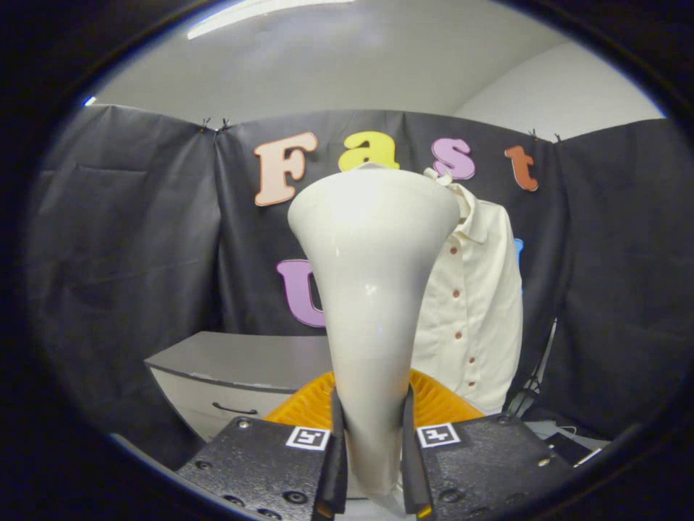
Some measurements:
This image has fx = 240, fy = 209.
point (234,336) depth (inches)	26.8
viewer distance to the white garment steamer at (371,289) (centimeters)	9.2
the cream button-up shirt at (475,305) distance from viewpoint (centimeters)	42.8
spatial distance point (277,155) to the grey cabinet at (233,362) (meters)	0.830
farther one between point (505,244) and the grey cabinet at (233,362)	grey cabinet at (233,362)
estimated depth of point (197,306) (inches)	28.4
